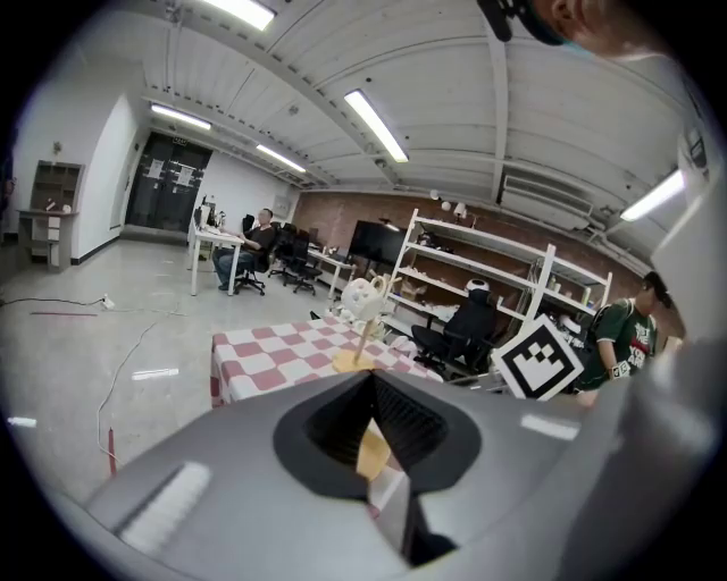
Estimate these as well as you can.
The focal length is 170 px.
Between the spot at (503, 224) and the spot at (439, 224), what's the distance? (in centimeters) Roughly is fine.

125 centimeters

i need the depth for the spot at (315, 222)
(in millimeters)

4771 millimeters

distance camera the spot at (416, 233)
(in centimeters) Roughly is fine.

283 centimeters

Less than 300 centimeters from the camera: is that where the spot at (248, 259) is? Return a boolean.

true

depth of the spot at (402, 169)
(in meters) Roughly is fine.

2.91 meters

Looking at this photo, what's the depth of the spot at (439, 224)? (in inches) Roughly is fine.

91 inches

